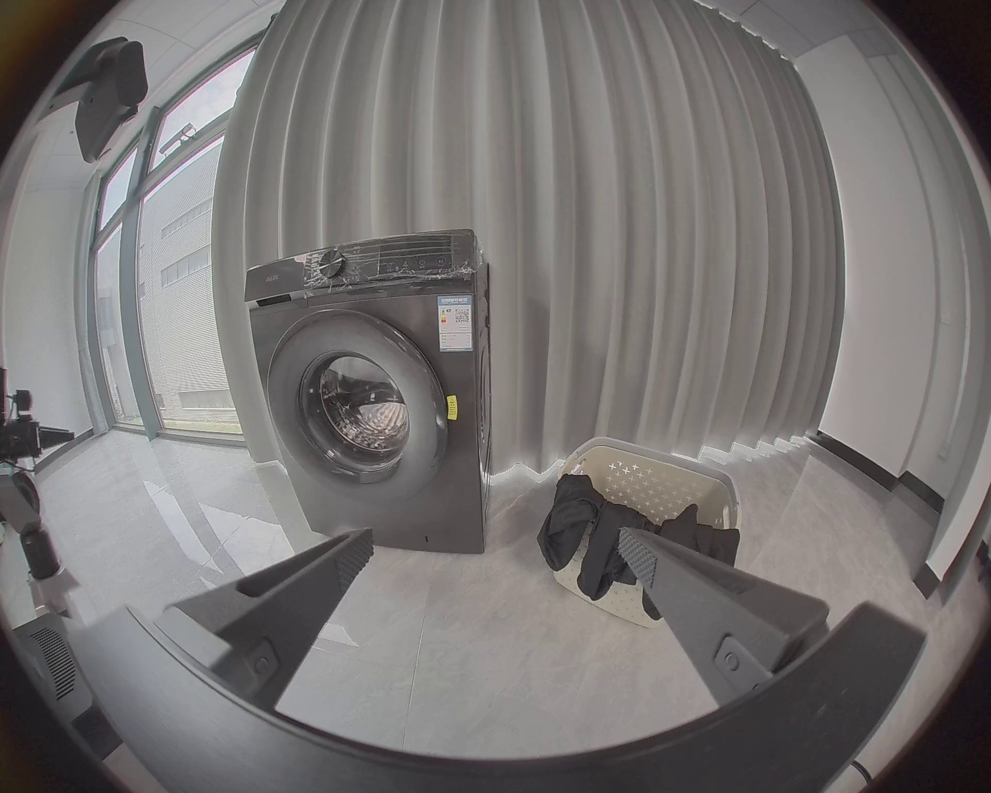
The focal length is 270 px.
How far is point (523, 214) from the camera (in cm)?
84.7
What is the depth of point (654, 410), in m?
1.06
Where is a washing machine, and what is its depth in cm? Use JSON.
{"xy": [369, 334], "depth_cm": 49.1}
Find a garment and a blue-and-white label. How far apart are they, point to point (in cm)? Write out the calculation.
Garment: pixel (579, 510), depth ≈ 45.2 cm
Blue-and-white label: pixel (452, 306), depth ≈ 50.2 cm
Difference in the image plane ≈ 44.8 cm
Depth difference = 50.2 - 45.2 = 5.0 cm
Distance = √(difference in the image plane² + depth difference²) = √(44.8² + 5.0²) = 45.1 cm
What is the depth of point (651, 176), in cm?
74.2
